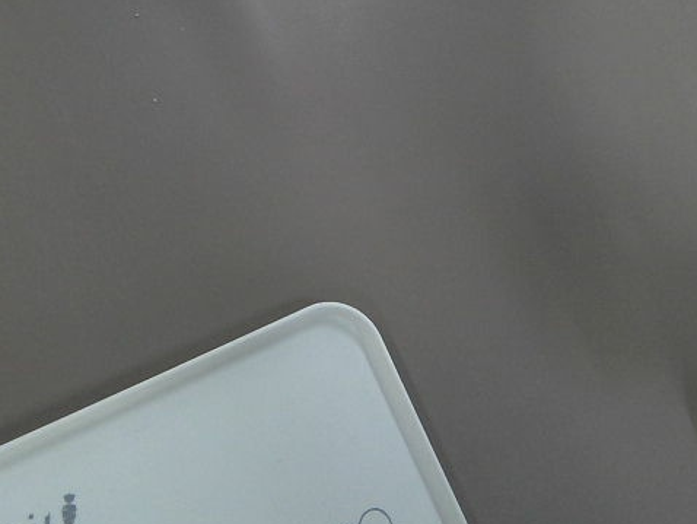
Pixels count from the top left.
> Of the point at (187,393) and the point at (298,98), which sits deeper in the scene?
the point at (298,98)
> Please determine how far apart the point at (298,98) and the point at (21,429) are. Answer in m.
0.254 m
> What is the distance between the camera and the point at (368,329), in m?
0.418 m
> Please report the distance between the lens and the point at (134,374). Answer in m.
0.371 m
> Distance of the point at (171,67) from the lens, in m?
0.412 m
> Please identify which of the point at (21,429) and the point at (308,393) is nearest the camera.
the point at (21,429)
> How far is it from the point at (187,393) over to the point at (308,393), in m?
0.071 m
